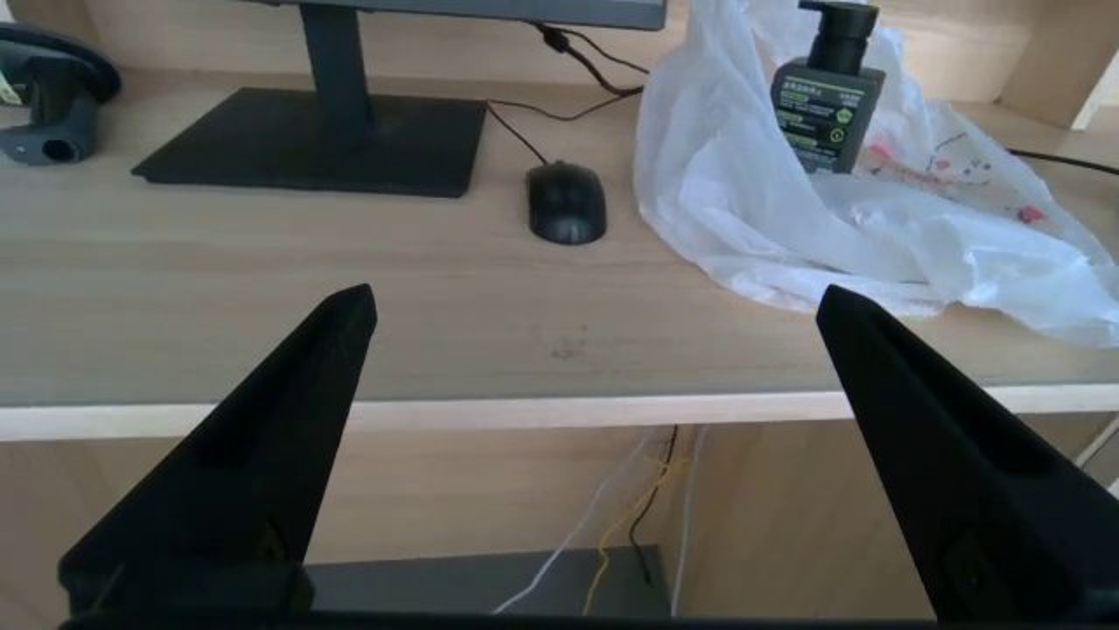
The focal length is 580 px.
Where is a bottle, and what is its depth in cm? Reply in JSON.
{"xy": [826, 88], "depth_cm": 36.5}
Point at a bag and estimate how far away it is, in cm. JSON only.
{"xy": [934, 230], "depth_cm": 27.2}
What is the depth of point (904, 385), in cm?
9.9
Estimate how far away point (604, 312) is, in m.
0.31
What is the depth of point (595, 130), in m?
0.54
